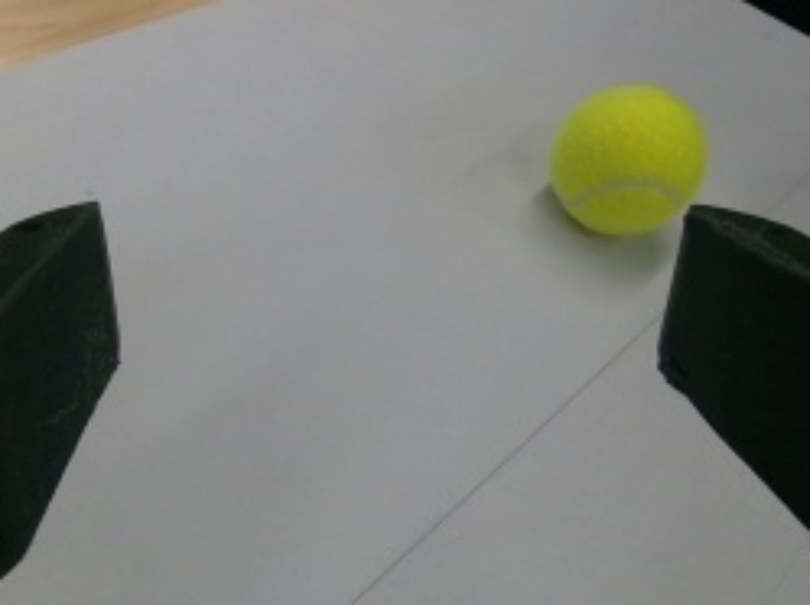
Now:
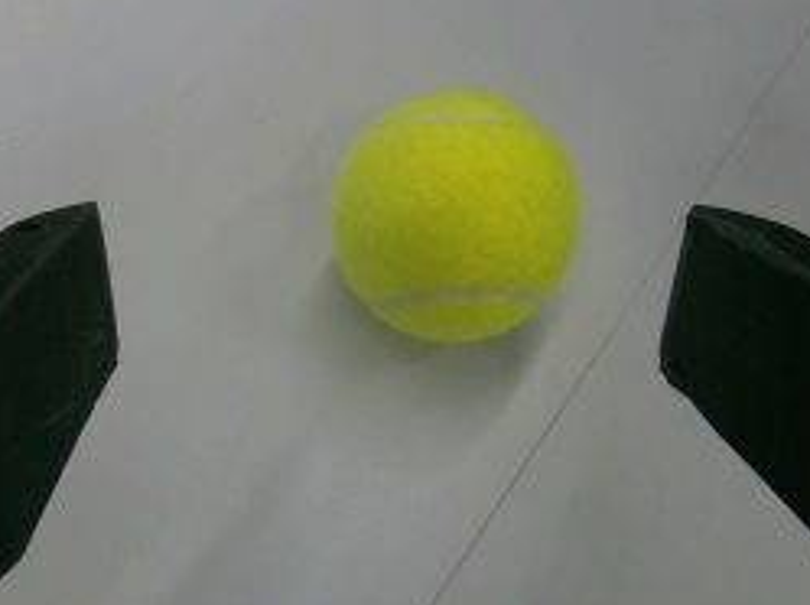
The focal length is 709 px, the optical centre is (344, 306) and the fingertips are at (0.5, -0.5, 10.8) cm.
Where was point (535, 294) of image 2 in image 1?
[677, 197]
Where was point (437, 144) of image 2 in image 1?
[628, 100]
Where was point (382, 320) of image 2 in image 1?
[570, 214]
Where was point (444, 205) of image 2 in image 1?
[631, 129]
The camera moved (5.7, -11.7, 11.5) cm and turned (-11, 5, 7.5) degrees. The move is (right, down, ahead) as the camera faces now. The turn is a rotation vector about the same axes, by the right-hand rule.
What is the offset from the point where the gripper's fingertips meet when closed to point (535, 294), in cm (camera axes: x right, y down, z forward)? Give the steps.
In image 1: (677, 197)
Lens distortion: small
With the camera's turn undone = (677, 197) rotated by (11, -5, -7.5) degrees = (594, 18)
Disparity in y = 18 - 294 = -276 px
Pixels from centre = 18 - 306 = -288 px
Depth = (focal length * move down - pixels from centre * move ahead) / disparity = (709 * (-11.7) - (-288) * 11.5) / (-276) = (-8295.3 - (-3312)) / (-276) = -4983.3 / (-276) = 18.1 cm
Right of the camera = (x - centre x) * depth / focal length = (535 - 344) * 18.1 / 709 = 4.9 cm
Down from the camera = (y - centre y) * depth / focal length = (294 - 306) * 18.1 / 709 = -0.3 cm
Offset = (right, down, depth) - fingertips = (4.9, -0.3, 18.1) - (0.5, -0.5, 10.8) = (4.4, 0.2, 7.3) cm
Would closing now pinch that exact spot? no
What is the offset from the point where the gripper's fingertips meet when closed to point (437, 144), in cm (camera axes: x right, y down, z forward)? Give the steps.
In image 1: (628, 100)
Lens distortion: small
With the camera's turn undone = (628, 100) rotated by (11, -5, -7.5) degrees = (539, -84)
Disparity in y = -84 - 144 = -228 px
Pixels from centre = -84 - 306 = -390 px
Depth = (focal length * move down - pixels from centre * move ahead) / disparity = (709 * (-11.7) - (-390) * 11.5) / (-228) = (-8295.3 - (-4485)) / (-228) = -3810.3 / (-228) = 16.7 cm
Right of the camera = (x - centre x) * depth / focal length = (437 - 344) * 16.7 / 709 = 2.2 cm
Down from the camera = (y - centre y) * depth / focal length = (144 - 306) * 16.7 / 709 = -3.8 cm
Offset = (right, down, depth) - fingertips = (2.2, -3.8, 16.7) - (0.5, -0.5, 10.8) = (1.7, -3.3, 5.9) cm
Would closing now pinch that exact spot? no
